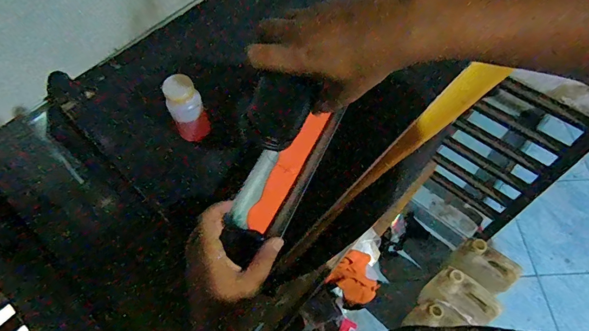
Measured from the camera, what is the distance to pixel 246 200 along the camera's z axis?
442mm

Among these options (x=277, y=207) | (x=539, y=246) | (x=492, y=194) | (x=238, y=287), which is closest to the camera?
(x=238, y=287)

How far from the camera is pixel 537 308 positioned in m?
1.338

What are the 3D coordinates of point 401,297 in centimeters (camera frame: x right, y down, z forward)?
(41.1, 50.9, 139.9)

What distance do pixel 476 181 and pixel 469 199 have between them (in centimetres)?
9.0

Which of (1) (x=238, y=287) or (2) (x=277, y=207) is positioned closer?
(1) (x=238, y=287)

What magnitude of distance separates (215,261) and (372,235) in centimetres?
76.4

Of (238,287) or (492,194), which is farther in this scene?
(492,194)

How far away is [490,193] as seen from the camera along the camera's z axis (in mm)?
1275

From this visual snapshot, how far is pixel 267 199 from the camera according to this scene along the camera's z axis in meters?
0.448

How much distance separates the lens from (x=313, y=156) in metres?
0.464

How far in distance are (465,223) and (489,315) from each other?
38.9 centimetres

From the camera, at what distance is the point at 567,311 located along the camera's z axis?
1.345 meters

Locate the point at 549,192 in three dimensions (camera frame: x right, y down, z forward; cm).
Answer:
(109.2, 11.4, 155.3)

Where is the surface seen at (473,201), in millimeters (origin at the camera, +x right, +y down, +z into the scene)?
(659, 135, 1341)

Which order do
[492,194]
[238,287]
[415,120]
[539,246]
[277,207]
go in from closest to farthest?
[238,287]
[277,207]
[415,120]
[492,194]
[539,246]

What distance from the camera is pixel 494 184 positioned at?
1.256 metres

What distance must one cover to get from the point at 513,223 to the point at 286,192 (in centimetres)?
139.7

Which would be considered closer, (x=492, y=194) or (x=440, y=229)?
(x=492, y=194)

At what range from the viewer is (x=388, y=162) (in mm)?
574

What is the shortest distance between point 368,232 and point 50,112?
0.814m

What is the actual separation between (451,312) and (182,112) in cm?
106.3

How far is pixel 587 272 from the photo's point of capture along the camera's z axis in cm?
139.6
